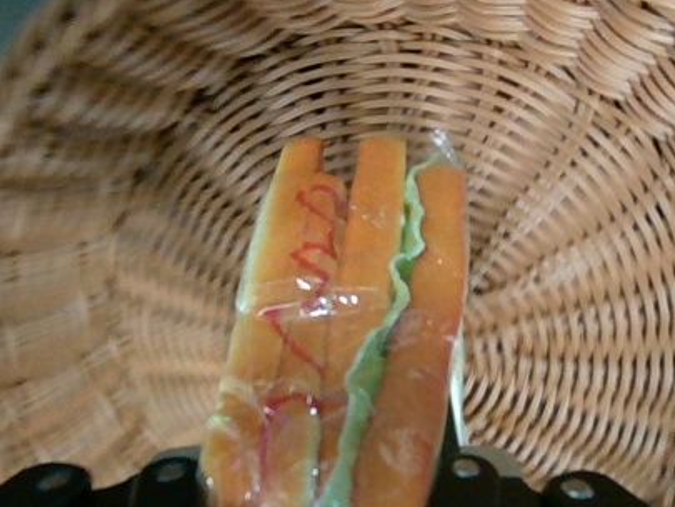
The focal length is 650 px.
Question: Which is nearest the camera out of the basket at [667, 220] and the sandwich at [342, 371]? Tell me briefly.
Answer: The sandwich, by the look of it.

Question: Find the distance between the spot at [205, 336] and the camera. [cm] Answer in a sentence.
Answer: I'd say 25.1 centimetres.

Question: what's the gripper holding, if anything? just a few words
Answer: a plastic-wrapped toy sandwich or hot dog

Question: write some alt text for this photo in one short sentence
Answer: a gripper holds a plastic-wrapped toy sandwich with a red squiggle and green frill over a woven basket.

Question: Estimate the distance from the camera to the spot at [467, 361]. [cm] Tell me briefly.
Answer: Maybe 22.6 centimetres.

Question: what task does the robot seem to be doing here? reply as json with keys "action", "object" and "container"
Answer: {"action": "putting in or taking out", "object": "plastic-wrapped toy sandwich", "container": "wicker basket"}

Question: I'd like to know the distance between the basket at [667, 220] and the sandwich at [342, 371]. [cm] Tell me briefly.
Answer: Around 12.6 centimetres, point to point.

